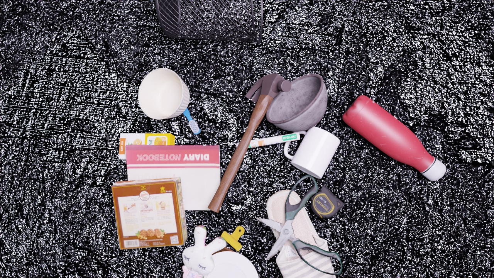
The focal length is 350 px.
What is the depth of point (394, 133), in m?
0.73
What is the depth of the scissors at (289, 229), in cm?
73.7
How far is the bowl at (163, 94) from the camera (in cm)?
81.0
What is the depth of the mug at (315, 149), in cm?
78.2
